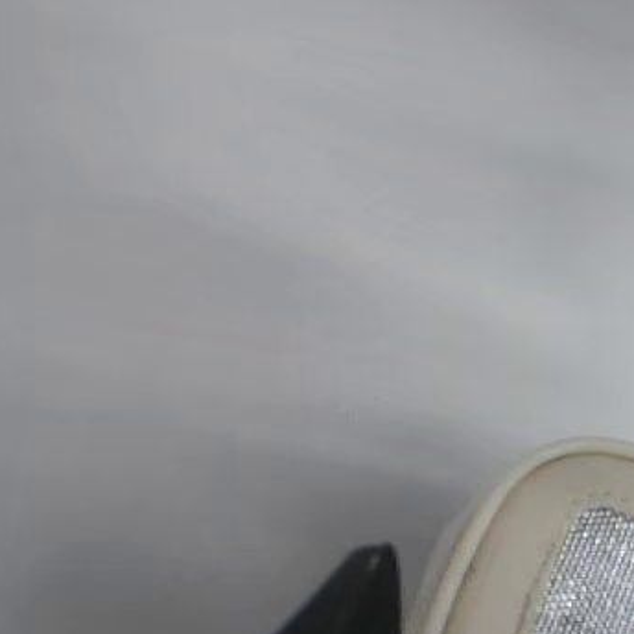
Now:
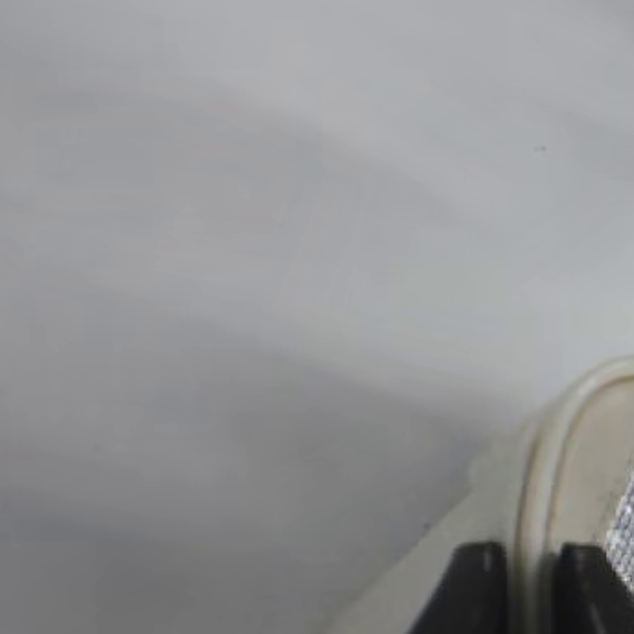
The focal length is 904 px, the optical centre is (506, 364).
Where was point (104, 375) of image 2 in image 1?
[160, 508]
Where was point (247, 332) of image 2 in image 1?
[272, 453]
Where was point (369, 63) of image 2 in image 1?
[349, 207]
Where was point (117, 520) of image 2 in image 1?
[183, 626]
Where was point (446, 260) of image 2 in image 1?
[433, 364]
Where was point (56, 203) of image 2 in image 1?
[107, 373]
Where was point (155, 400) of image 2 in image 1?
[203, 523]
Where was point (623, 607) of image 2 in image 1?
on the gripper
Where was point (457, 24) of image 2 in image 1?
[421, 158]
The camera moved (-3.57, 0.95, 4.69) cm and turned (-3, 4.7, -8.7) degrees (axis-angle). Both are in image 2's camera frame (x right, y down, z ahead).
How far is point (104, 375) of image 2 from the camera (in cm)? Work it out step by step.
Same point in image 1: (160, 508)
Lens distortion: small
With the camera's turn undone = (160, 508) rotated by (3, -4.7, 8.7) degrees = (59, 403)
Parallax in x = 59 − 104 = -45 px
Pixels from centre = 59 − 506 = -447 px
Depth = (focal length × move right − pixels from centre × move ahead) / parallax = (904 × (-3.57) − (-447) × 4.69) / (-45) = (-3227.28 − (-2096.43)) / (-45) = -1130.85 / (-45) = 25.1 cm
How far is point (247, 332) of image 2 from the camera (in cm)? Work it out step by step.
Same point in image 1: (272, 453)
Lens distortion: small
With the camera's turn undone = (272, 453) rotated by (3, -4.7, 8.7) degrees = (184, 364)
Parallax in x = 184 − 247 = -63 px
Pixels from centre = 184 − 506 = -322 px
Depth = (focal length × move right − pixels from centre × move ahead) / parallax = (904 × (-3.57) − (-322) × 4.69) / (-63) = (-3227.28 − (-1510.18)) / (-63) = -1717.1 / (-63) = 27.3 cm
